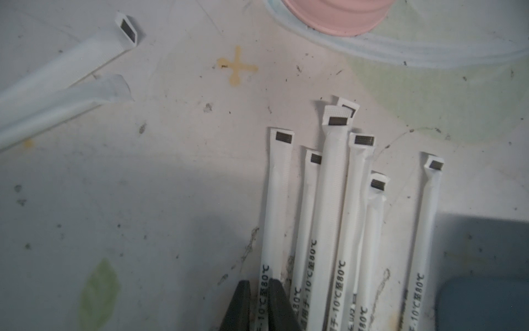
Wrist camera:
Looking down the gripper's axis, the fingertips are behind the pink cup by 8 cm.
The side of the gripper that the pink cup is on is the right.
